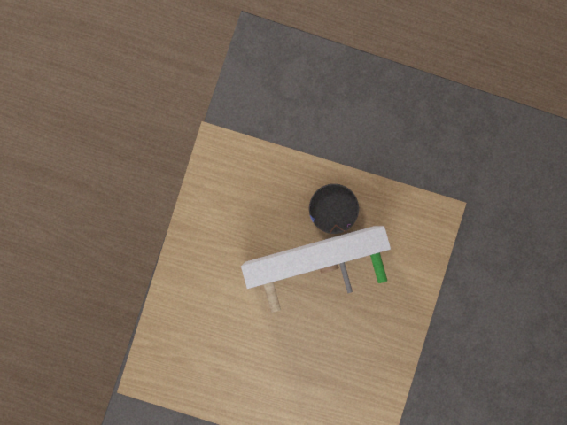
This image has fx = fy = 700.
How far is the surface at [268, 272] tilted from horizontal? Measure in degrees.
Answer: approx. 0 degrees
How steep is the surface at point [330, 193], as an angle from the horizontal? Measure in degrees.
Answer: approx. 0 degrees
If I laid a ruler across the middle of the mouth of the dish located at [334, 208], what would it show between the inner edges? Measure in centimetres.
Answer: approx. 7.2 cm
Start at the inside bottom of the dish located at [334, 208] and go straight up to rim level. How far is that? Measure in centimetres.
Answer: approx. 1.1 cm
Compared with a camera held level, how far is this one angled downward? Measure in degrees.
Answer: approx. 89 degrees
